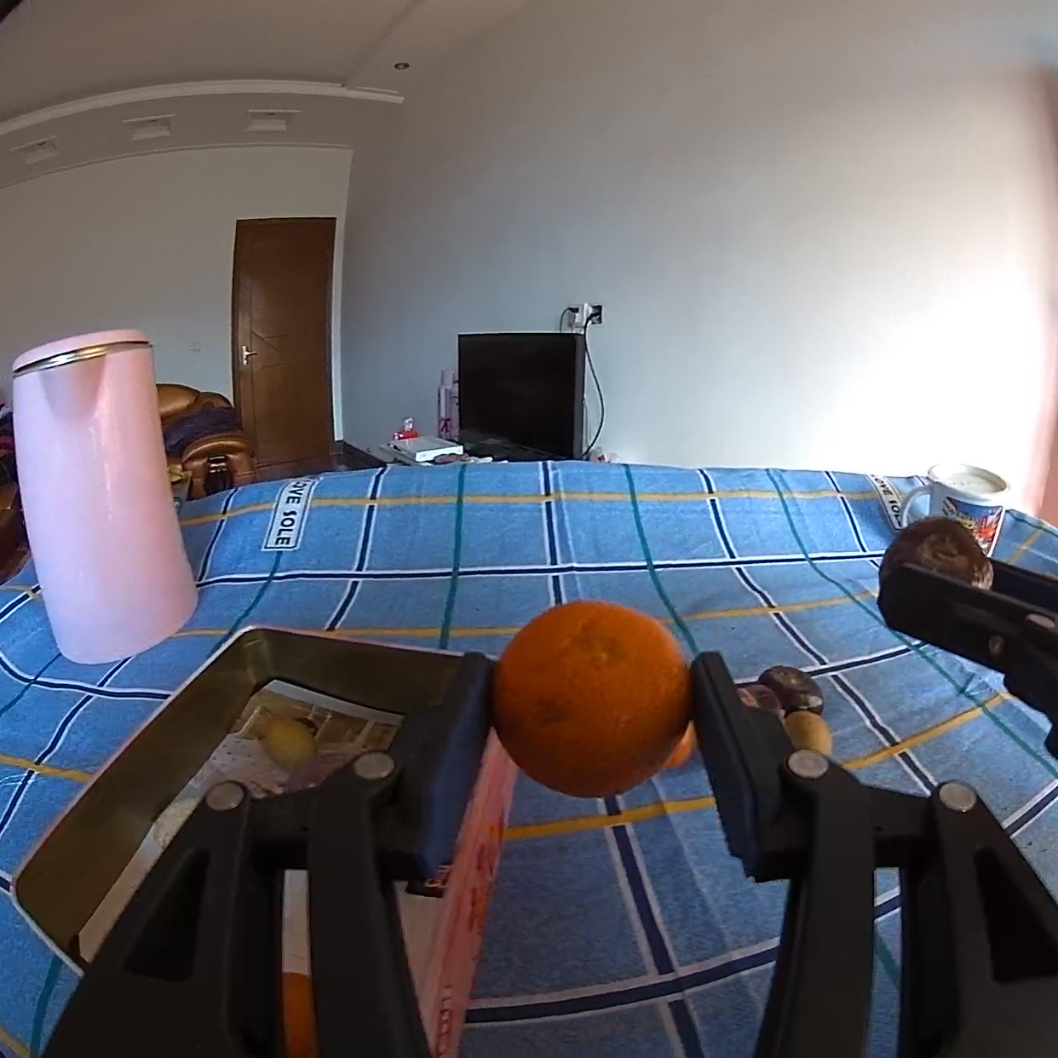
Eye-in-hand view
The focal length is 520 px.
I need to know which of the white printed ceramic mug and the smaller orange at pixel (594, 679) is farther from the camera.
[a] the white printed ceramic mug [b] the smaller orange

[a] the white printed ceramic mug

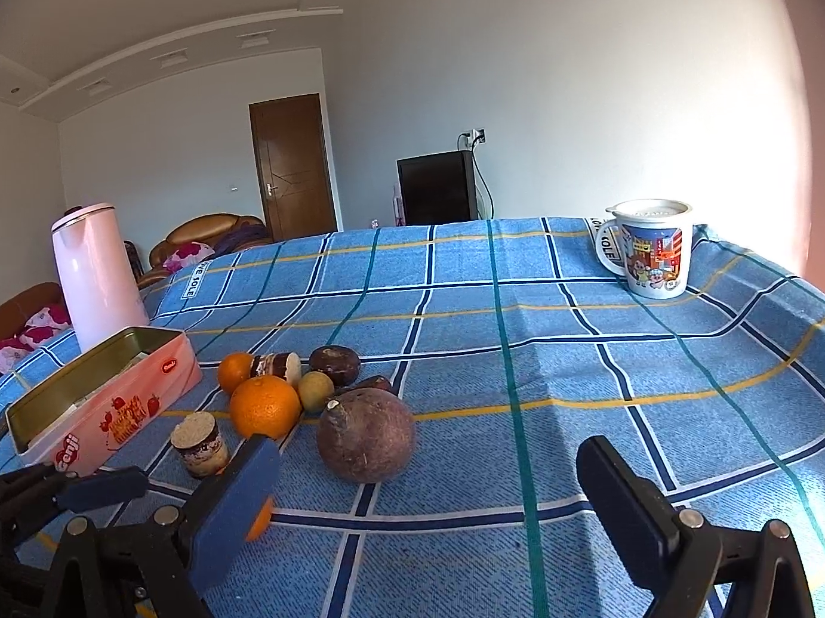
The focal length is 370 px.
I need to know which of the small yellow fruit at pixel (314, 386) and the large brown round fruit at pixel (367, 429) is farther from the camera.
[a] the small yellow fruit [b] the large brown round fruit

[a] the small yellow fruit

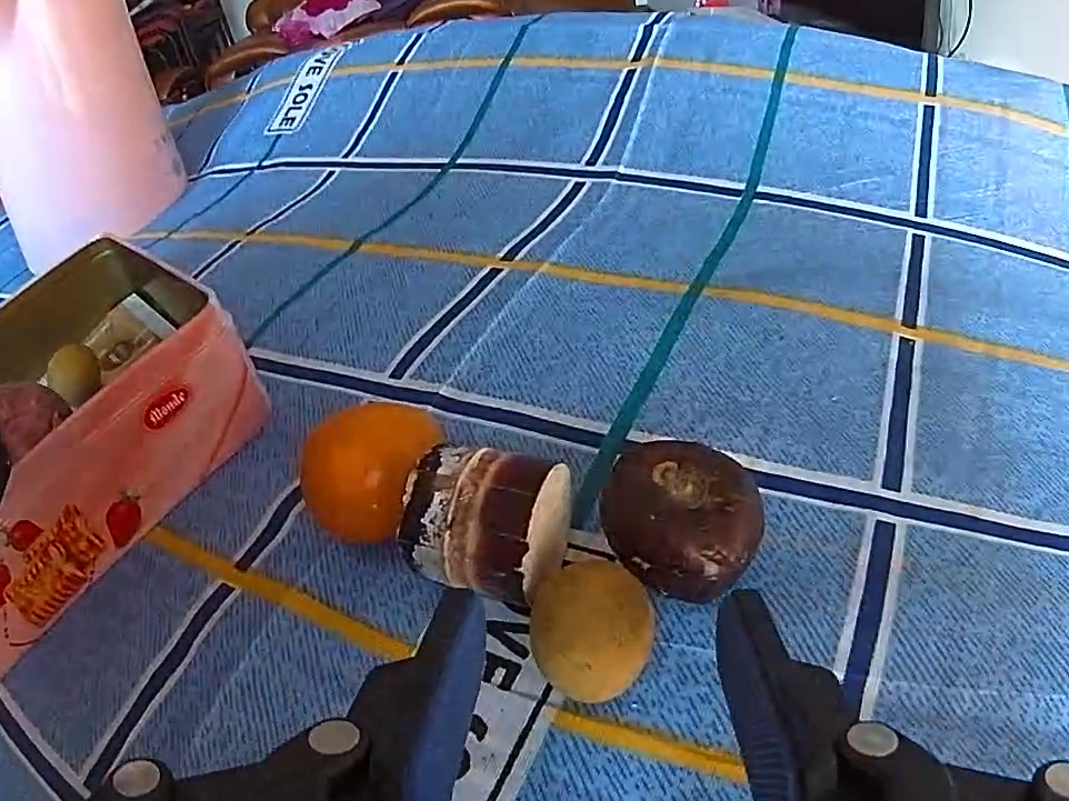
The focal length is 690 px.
I need to know which of the cloth at pixel (1035, 566) and the tall pink container at pixel (60, 93) is farther from the camera.
[a] the tall pink container [b] the cloth

[a] the tall pink container

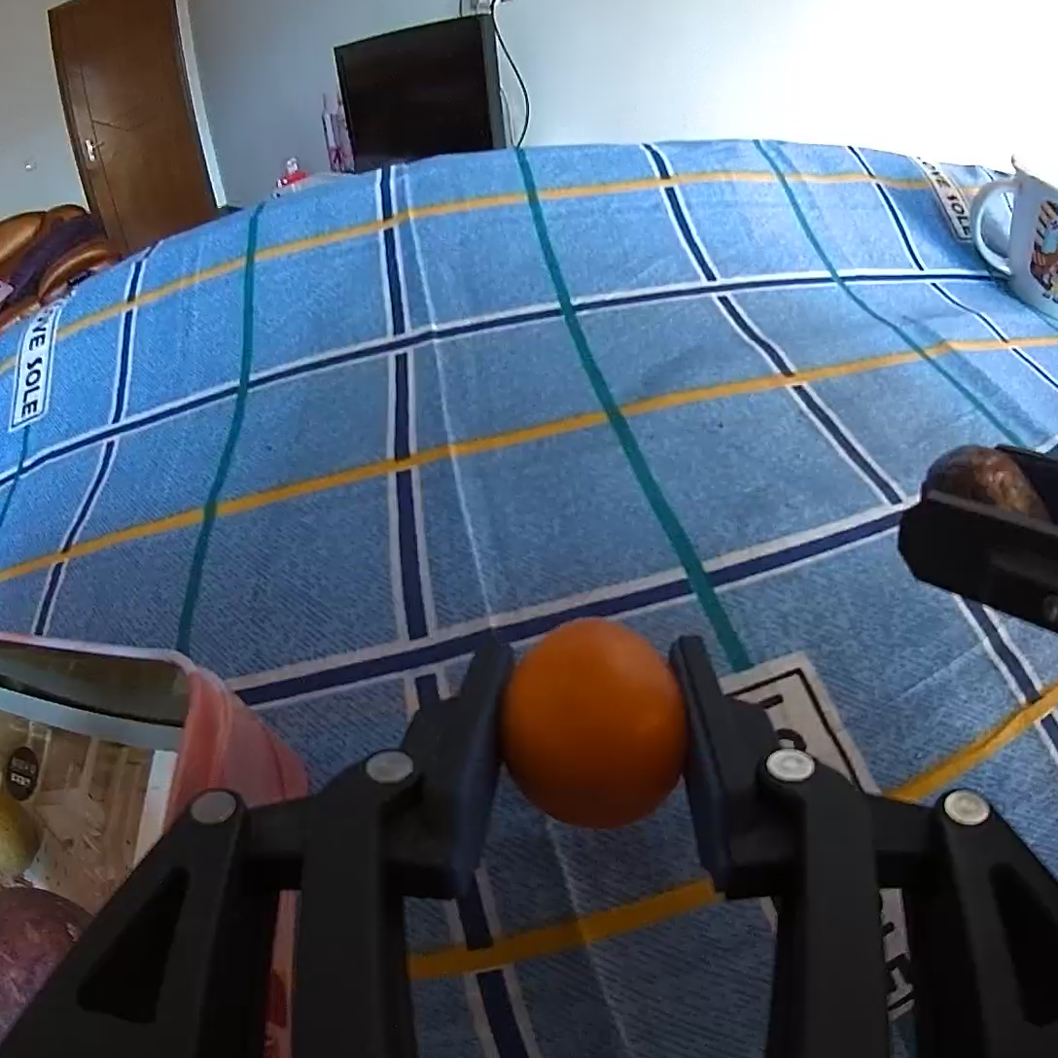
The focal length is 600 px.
I need to know which of the printed white mug and the orange at pixel (593, 722) is farther from the camera.
[a] the orange [b] the printed white mug

[b] the printed white mug

